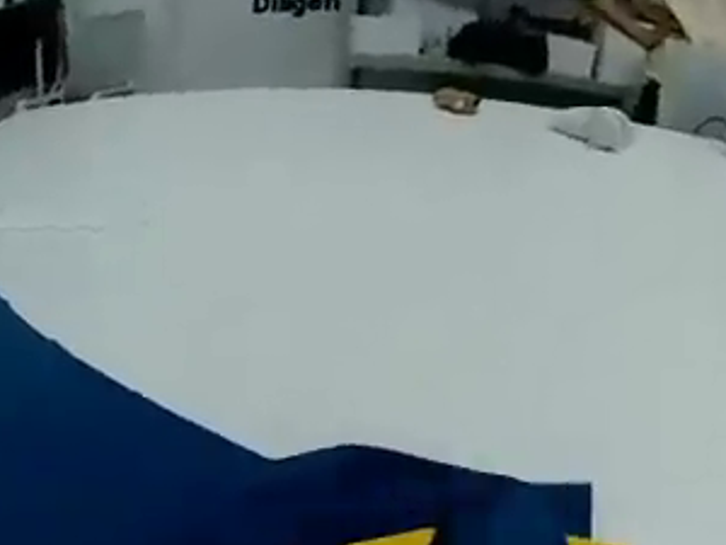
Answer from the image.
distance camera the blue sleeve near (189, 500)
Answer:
17.5 centimeters from the camera.
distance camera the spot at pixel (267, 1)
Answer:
229.4 centimeters from the camera.
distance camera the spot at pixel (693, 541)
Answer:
15.5 centimeters from the camera.
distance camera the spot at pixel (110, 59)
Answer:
200.0 centimeters from the camera.
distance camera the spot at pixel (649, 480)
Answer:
18.7 centimeters from the camera.
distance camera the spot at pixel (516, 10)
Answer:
223.3 centimeters from the camera.
